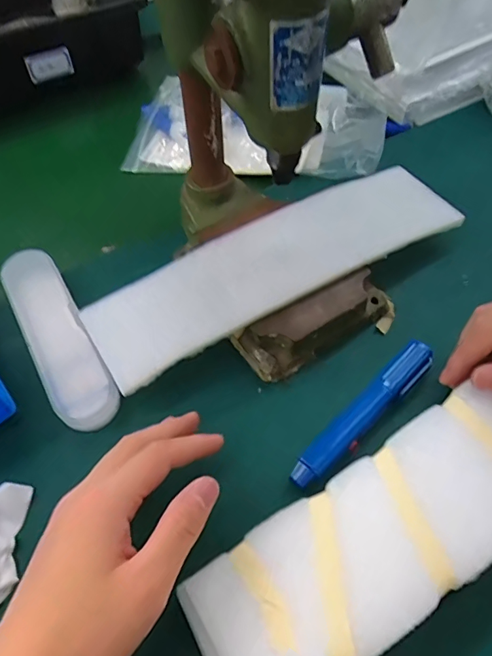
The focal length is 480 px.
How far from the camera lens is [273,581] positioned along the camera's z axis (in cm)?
25.6

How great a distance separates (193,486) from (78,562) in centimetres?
6.3

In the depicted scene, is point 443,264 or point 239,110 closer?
point 239,110

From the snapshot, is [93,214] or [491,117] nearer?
[491,117]

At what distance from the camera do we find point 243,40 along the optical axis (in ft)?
0.804

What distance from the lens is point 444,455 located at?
29.4 centimetres

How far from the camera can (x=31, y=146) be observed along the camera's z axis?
0.670 metres

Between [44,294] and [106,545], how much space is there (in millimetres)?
231

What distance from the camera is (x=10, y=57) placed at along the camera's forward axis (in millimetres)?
610

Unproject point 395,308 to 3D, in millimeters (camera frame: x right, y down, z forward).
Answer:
(125, -16, 400)

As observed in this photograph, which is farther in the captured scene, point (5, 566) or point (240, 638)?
point (5, 566)

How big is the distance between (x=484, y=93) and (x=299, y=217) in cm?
29.8

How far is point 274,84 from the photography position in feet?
0.830

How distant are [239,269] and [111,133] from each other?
0.382 meters

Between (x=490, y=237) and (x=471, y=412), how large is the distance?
0.648ft

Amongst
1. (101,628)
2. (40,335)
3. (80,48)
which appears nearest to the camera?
(101,628)

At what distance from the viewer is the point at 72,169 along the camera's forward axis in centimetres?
68.0

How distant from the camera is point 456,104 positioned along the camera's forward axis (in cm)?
52.4

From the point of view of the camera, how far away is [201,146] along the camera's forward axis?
15.34 inches

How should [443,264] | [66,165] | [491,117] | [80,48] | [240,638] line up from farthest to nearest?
[66,165]
[80,48]
[491,117]
[443,264]
[240,638]

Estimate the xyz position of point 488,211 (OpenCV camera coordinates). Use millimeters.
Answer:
(225, -108, 445)

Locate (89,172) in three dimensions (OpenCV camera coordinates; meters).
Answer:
(-0.221, -0.220, 0.677)
